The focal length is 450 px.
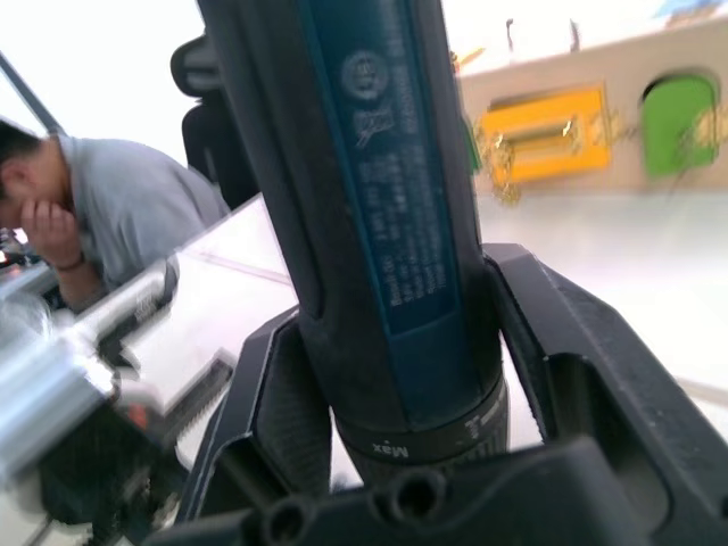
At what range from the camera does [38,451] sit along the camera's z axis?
0.126 metres

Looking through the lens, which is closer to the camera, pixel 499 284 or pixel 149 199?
pixel 499 284

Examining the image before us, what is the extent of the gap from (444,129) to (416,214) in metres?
0.012

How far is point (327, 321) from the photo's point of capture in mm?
69

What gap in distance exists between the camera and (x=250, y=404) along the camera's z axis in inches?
2.51

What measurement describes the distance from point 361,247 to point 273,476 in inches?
1.36

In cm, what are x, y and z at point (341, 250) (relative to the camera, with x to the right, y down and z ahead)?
(-0.3, -0.3, 6.2)

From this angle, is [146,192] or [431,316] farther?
[146,192]

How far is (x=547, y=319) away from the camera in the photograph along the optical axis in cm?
6.1

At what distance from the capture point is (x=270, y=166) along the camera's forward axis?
0.061m

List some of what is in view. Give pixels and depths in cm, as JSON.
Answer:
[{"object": "person", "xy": [81, 204], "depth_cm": 88.0}]

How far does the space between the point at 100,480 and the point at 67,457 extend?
1.5 centimetres

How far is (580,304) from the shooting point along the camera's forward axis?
0.064m

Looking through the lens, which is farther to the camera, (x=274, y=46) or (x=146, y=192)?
(x=146, y=192)

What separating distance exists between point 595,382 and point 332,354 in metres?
0.038

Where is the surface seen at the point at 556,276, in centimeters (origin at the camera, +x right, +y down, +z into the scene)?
(3.1, 0.1, 7.1)

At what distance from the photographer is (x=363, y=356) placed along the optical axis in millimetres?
69

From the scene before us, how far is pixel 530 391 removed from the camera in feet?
0.207
